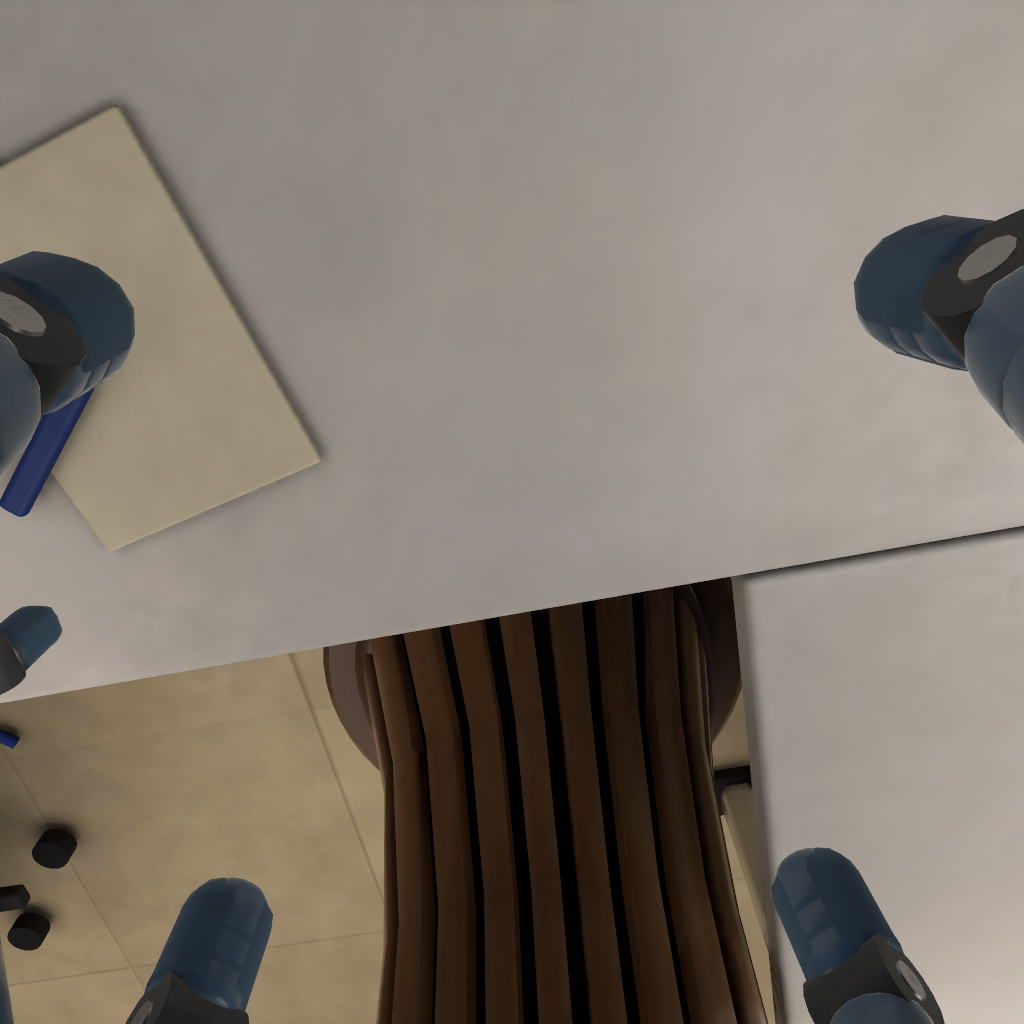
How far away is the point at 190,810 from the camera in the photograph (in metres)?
1.622

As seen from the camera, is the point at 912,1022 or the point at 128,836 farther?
the point at 128,836

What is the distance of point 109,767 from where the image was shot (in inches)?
61.98

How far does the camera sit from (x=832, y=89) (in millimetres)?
434

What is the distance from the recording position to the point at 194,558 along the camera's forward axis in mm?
549

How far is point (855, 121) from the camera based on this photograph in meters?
0.440

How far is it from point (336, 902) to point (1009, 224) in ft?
6.197

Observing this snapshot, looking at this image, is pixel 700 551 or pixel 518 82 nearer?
pixel 518 82

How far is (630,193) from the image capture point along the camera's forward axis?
45.5 cm

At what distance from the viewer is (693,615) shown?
42.01 inches

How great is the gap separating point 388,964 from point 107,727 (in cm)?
96.4

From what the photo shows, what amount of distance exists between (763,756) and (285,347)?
45.5cm

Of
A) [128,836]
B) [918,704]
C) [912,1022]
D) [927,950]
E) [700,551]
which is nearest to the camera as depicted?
[912,1022]

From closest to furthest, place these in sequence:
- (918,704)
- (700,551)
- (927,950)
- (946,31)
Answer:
(946,31), (700,551), (918,704), (927,950)

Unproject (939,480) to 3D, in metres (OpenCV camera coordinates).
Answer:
(0.276, -0.020, 0.529)

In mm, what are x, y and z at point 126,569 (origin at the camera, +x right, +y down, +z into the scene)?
(-260, 39, 552)

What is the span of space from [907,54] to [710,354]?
0.180 m

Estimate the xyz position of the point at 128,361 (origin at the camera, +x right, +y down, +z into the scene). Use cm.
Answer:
(-22.7, -8.9, 48.5)

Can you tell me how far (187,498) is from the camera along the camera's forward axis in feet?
1.715

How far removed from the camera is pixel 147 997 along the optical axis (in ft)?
0.573

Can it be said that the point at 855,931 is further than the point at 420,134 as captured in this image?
No

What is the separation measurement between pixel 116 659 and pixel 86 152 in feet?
1.098

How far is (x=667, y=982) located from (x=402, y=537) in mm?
478
